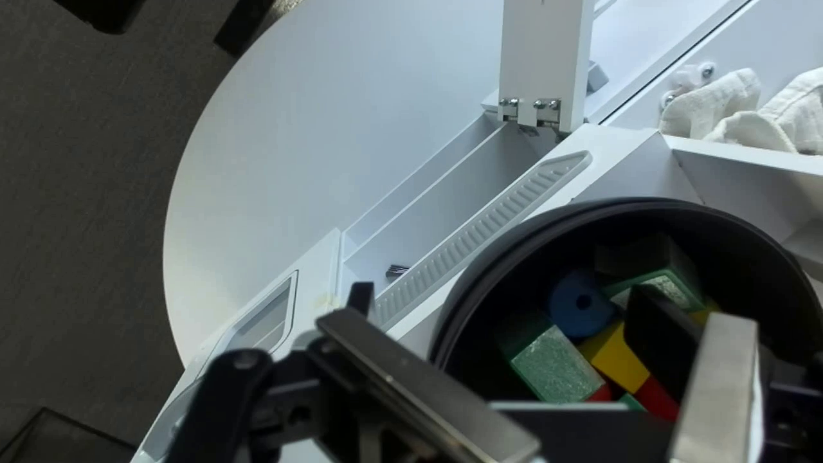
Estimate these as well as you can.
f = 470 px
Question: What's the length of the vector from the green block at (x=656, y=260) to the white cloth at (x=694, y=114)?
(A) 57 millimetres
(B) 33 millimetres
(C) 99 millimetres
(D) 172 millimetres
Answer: (D) 172 millimetres

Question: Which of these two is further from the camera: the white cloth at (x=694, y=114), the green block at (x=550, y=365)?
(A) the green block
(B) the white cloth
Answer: (B) the white cloth

